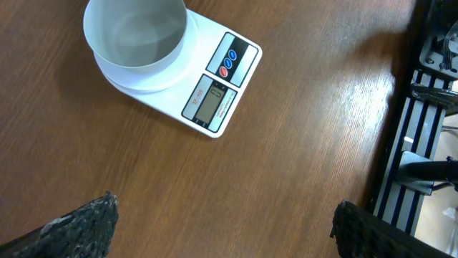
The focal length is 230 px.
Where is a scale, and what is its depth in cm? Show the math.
Pixel: (193, 90)
Edge pixels: (153, 107), (199, 14)
Apparent size = √((199 − 153)² + (107 − 14)²) = 104 px
True size ≈ 15.2 cm
Distance from the camera = focal length × true size / apparent size = 230 × 15.2 / 104 = 33.6 cm
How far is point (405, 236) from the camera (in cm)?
6.6
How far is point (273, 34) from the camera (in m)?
0.367
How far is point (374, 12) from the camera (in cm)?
38.1
